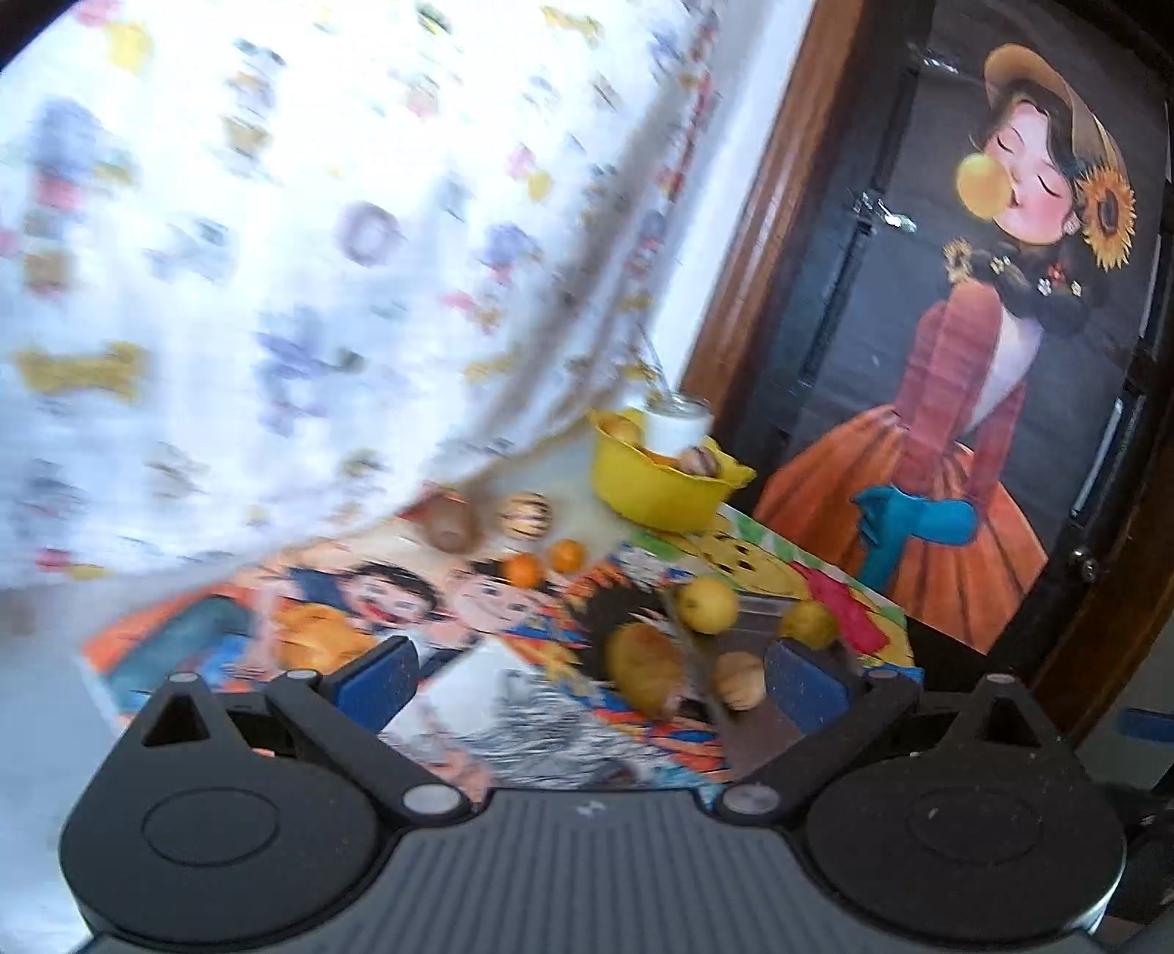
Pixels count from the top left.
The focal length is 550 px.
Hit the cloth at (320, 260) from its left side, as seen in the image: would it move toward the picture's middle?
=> yes
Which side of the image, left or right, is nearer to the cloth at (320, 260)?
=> left
